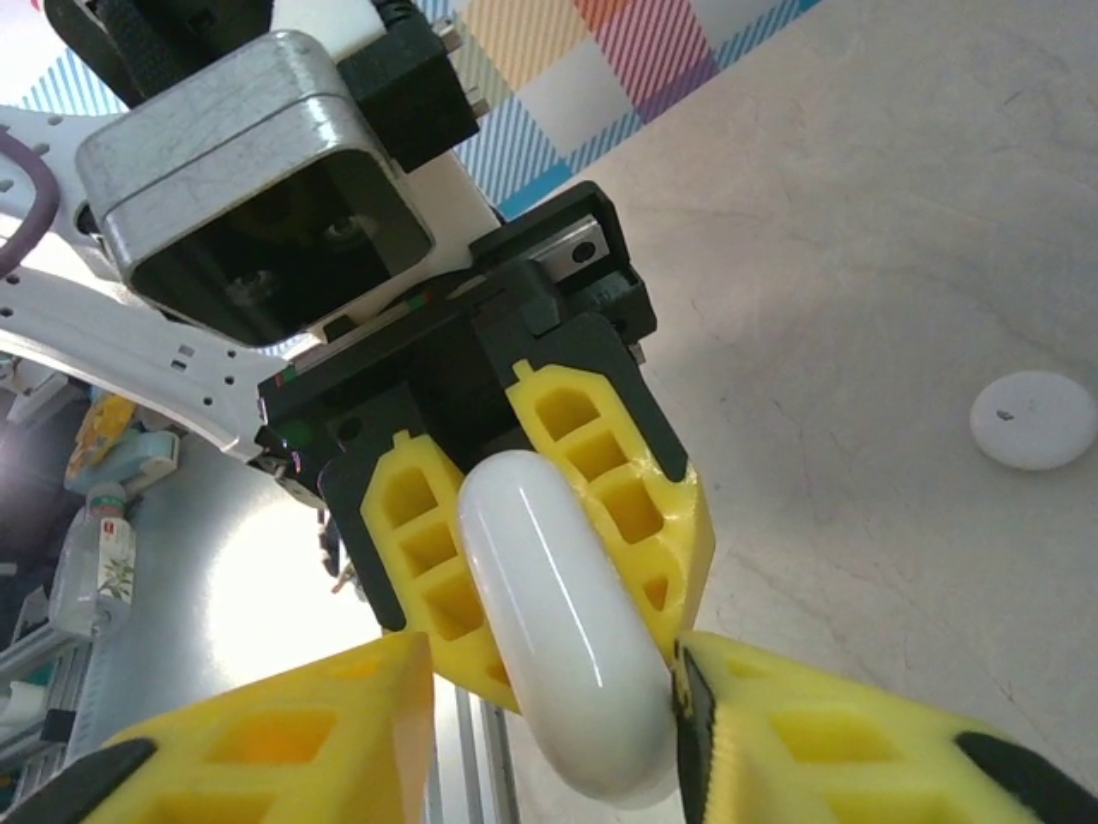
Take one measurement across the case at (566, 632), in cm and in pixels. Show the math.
Physical size: about 2.1 cm
Opposite edges: (504, 664), (632, 600)
Size in the image = sqrt((632 - 504)^2 + (664 - 600)^2) = 143 px
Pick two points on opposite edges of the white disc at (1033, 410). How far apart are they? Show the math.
Physical size: about 4.9 cm
Opposite edges: (1033, 369), (1033, 471)
Size in the image = 471 - 369 = 102 px
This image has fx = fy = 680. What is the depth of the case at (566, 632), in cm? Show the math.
Distance = focal length * physical size / size in the image = 680 * 2.1 / 143 = 10.0 cm
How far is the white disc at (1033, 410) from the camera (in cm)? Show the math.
Distance = focal length * physical size / size in the image = 680 * 4.9 / 102 = 32.7 cm
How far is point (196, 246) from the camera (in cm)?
9.5
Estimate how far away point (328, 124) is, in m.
0.092
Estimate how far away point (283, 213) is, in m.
0.098
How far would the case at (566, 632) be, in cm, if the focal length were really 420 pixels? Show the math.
Distance = focal length * physical size / size in the image = 420 * 2.1 / 143 = 6.2 cm
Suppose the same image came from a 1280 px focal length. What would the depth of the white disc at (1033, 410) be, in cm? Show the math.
Distance = focal length * physical size / size in the image = 1280 * 4.9 / 102 = 61.5 cm
